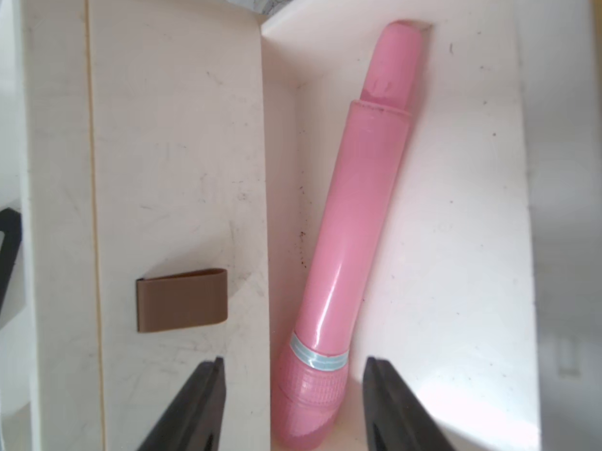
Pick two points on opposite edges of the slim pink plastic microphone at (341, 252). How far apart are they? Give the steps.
Real size ≈ 23.7 cm
Edges: (290, 450), (401, 20)
Size in the image = √((401 - 290)² + (450 - 20)²) = 444 px
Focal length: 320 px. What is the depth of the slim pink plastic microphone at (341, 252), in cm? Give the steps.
Distance = focal length · real size / size in the image = 320 · 23.7 / 444 = 17.1 cm
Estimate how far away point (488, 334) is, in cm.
15.3
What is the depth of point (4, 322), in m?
0.234
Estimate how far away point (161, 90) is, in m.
0.137
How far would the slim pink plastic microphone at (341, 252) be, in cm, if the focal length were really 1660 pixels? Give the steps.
Distance = focal length · real size / size in the image = 1660 · 23.7 / 444 = 88.6 cm
